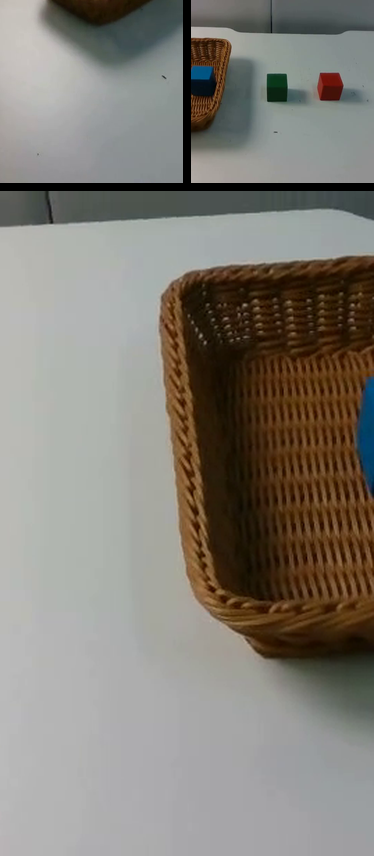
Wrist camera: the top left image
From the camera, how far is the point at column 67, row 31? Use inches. 25.0 in
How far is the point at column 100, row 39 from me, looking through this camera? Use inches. 24.2 in
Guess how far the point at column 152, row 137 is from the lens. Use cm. 48.0 cm
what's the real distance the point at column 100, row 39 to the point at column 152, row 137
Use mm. 197 mm
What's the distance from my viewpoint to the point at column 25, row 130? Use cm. 50.8 cm
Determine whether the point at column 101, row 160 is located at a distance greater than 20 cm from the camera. yes
